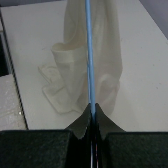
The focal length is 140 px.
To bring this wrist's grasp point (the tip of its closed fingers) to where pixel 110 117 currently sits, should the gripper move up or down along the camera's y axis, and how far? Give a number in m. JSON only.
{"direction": "down", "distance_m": 0.094}

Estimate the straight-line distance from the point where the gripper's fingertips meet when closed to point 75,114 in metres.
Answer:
0.326

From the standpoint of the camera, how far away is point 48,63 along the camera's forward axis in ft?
1.736

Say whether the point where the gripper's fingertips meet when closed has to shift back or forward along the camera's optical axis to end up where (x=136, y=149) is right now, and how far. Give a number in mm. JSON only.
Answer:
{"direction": "back", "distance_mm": 119}

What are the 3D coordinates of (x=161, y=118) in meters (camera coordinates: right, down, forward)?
(0.287, 0.128, 0.484)

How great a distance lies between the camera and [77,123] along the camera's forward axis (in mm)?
91

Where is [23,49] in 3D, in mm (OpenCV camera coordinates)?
(-233, -134, 549)

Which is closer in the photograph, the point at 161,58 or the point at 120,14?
the point at 161,58

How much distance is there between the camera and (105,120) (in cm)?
9.4

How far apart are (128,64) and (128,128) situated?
259 millimetres

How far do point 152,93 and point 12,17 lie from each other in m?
0.663

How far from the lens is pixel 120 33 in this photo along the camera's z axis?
64.1 centimetres

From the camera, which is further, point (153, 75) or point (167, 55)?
point (167, 55)

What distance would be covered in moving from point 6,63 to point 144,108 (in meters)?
0.525

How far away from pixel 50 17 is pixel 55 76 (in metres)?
0.310

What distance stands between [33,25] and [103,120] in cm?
62.1

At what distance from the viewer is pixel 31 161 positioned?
3.0 cm

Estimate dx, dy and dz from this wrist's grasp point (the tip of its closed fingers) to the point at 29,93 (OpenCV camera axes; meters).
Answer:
(-0.194, 0.013, 0.328)

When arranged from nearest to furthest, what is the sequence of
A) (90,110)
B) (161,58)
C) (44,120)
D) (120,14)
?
(90,110) → (44,120) → (161,58) → (120,14)

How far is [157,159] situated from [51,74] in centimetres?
50.1

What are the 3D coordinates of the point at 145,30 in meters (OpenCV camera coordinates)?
(0.312, -0.272, 0.669)

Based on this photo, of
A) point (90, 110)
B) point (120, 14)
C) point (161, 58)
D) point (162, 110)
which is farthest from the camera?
point (120, 14)

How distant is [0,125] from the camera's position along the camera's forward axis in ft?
1.390

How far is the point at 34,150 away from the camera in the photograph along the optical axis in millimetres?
32

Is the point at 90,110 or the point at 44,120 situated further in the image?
the point at 44,120

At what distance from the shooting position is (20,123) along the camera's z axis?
432mm

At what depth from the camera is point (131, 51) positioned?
0.601 meters
